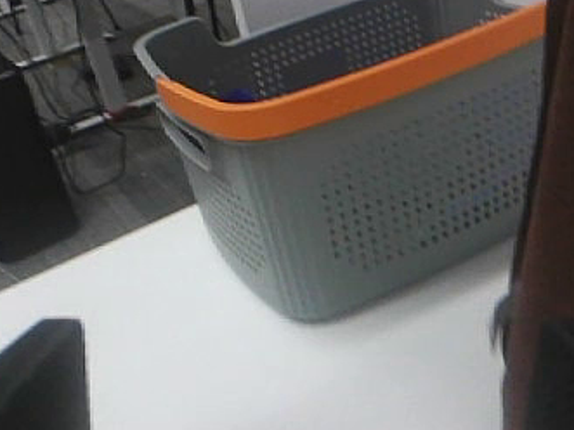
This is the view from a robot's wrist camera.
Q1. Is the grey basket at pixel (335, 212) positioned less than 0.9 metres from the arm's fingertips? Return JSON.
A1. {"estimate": true}

